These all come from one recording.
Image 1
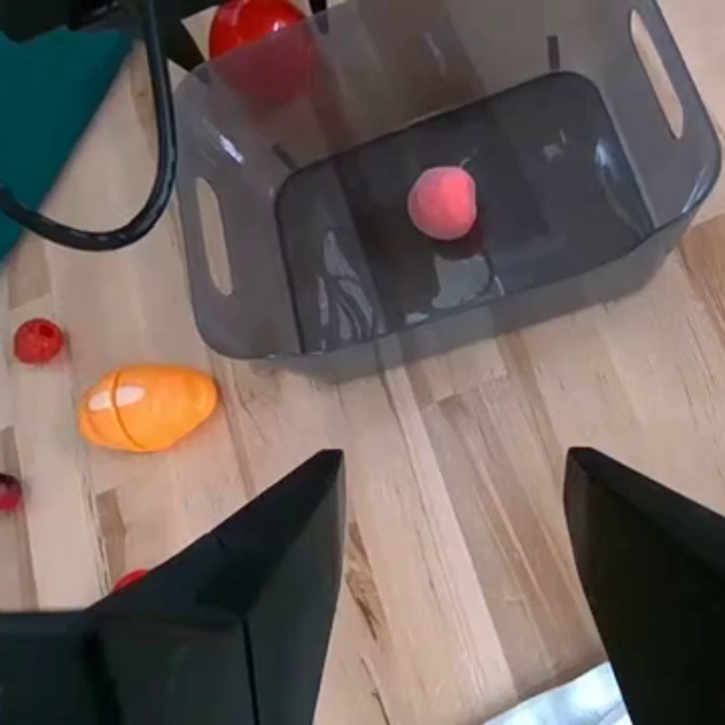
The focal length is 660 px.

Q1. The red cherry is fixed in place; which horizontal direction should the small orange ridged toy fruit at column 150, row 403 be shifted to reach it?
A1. left

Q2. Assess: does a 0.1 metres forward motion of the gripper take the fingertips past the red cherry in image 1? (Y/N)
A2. N

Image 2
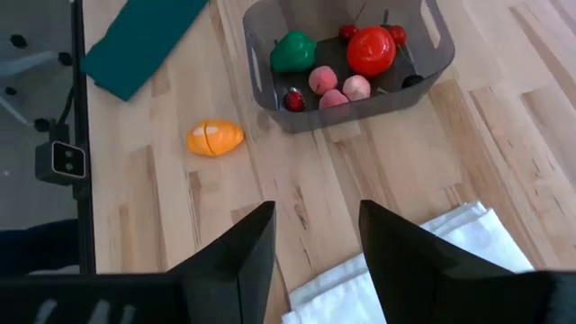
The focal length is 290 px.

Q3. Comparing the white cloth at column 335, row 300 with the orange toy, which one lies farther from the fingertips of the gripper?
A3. orange toy

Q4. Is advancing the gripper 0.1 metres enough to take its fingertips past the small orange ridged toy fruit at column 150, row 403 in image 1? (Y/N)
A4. N

